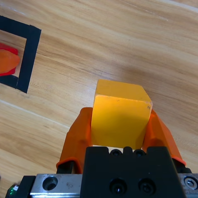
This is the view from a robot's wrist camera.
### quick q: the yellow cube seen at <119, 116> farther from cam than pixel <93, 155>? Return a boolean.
True

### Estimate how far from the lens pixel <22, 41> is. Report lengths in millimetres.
Its depth is about 256 millimetres.

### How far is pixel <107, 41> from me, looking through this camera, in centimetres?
Its depth is about 22.9 centimetres.

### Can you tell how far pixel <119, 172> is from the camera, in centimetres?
I'd say 6.9 centimetres.

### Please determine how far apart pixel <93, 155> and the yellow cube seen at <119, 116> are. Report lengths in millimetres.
I'd say 46 millimetres.

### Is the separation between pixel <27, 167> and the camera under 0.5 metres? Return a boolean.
True

